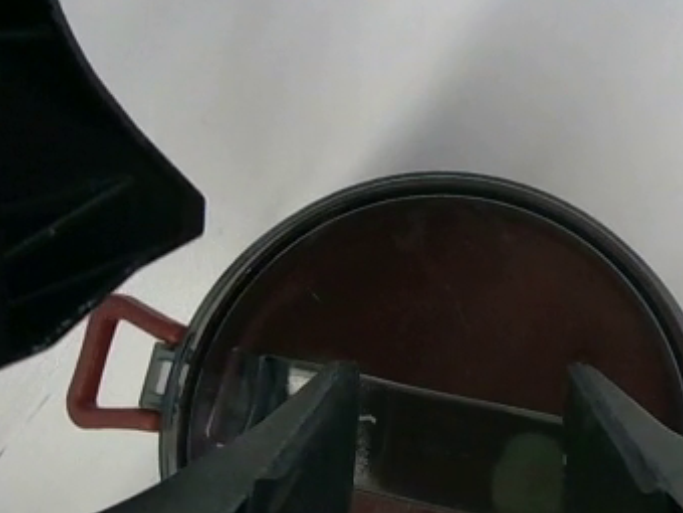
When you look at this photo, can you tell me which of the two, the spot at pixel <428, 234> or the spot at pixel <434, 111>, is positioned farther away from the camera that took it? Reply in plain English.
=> Comparing the spot at pixel <428, 234> with the spot at pixel <434, 111>, the object at greater depth is the spot at pixel <434, 111>.
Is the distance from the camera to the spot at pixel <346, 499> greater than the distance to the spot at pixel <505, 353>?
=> no
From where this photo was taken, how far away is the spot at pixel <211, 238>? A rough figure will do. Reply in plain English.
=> The z-distance from the camera to the spot at pixel <211, 238> is 41 centimeters.
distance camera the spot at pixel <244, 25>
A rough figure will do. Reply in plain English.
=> In this image, the depth of the spot at pixel <244, 25> is roughly 42 centimeters.
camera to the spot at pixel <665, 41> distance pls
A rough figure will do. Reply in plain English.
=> The spot at pixel <665, 41> has a depth from the camera of 38 centimeters.
